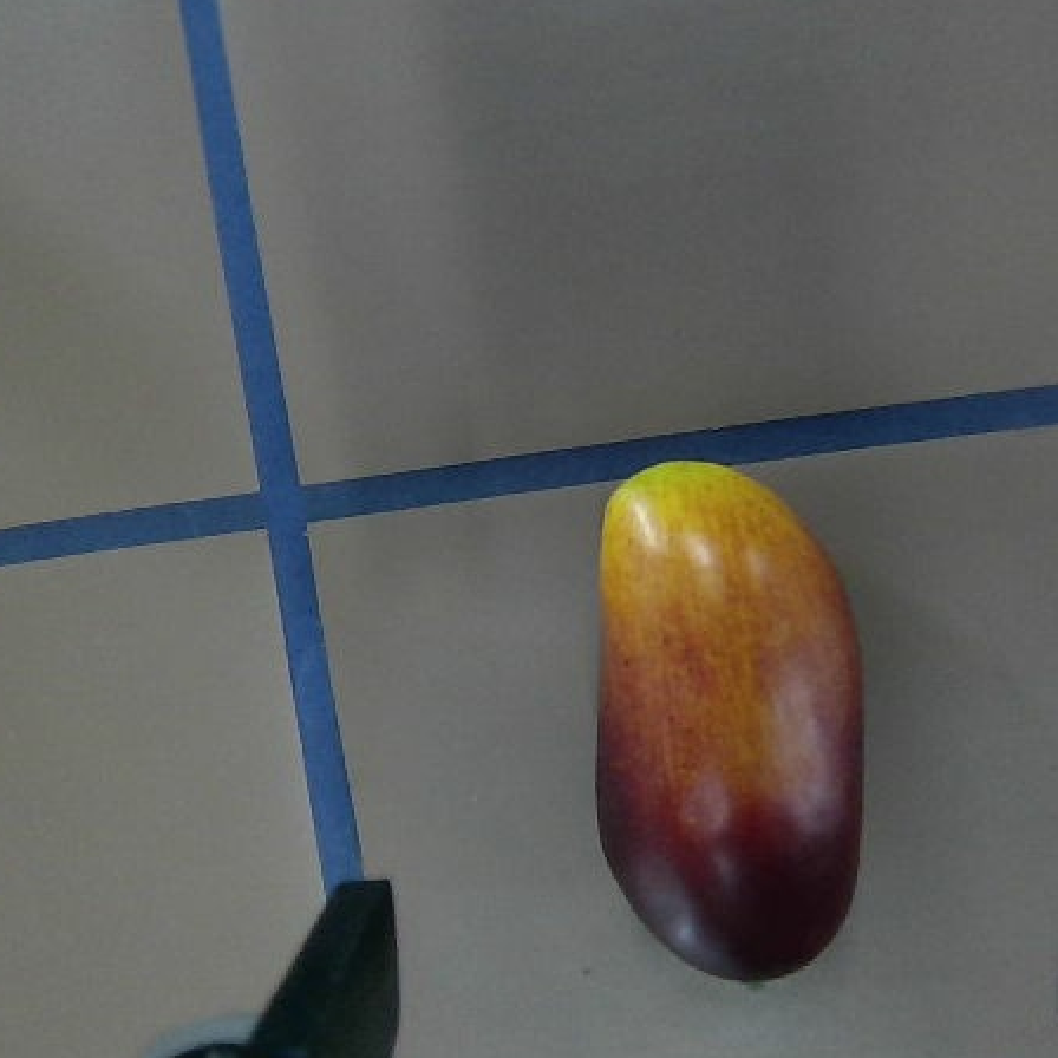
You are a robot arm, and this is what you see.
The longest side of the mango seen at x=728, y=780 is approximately 10.8 cm.
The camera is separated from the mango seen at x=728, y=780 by 22.4 cm.
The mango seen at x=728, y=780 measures 5.6 cm across.
